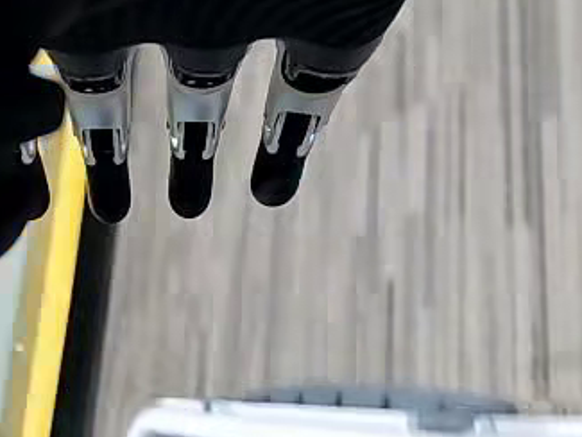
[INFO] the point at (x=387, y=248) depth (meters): 0.764
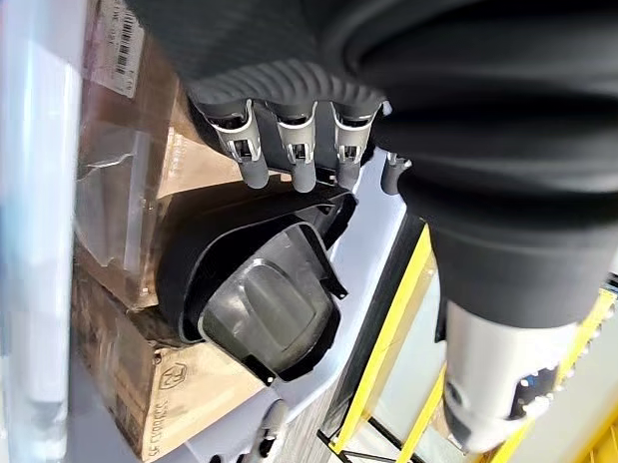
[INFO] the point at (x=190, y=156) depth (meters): 0.295
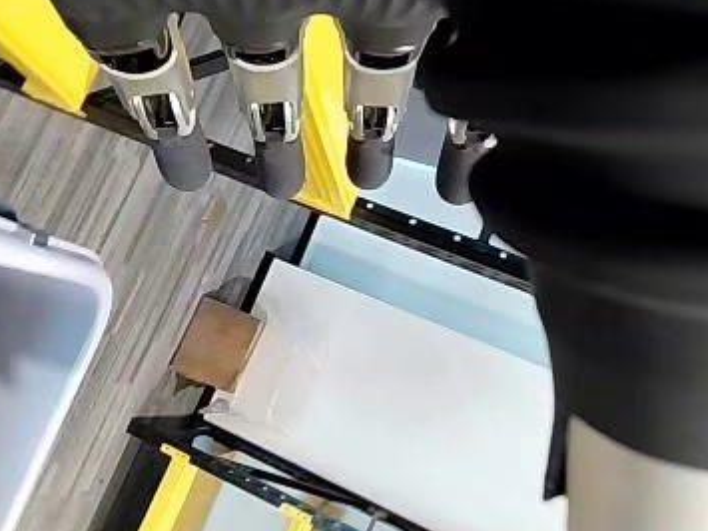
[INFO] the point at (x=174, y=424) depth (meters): 1.479
